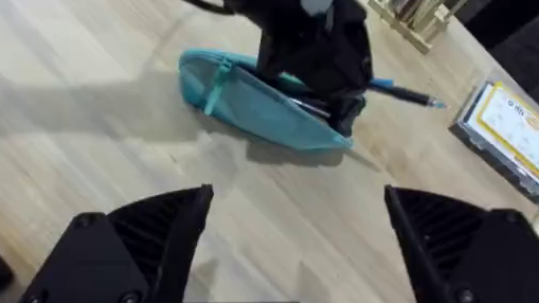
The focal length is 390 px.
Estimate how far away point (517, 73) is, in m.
1.98
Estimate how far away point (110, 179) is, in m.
0.45
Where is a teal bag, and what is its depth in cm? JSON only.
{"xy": [225, 91], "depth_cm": 45.6}
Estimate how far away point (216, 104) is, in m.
0.47
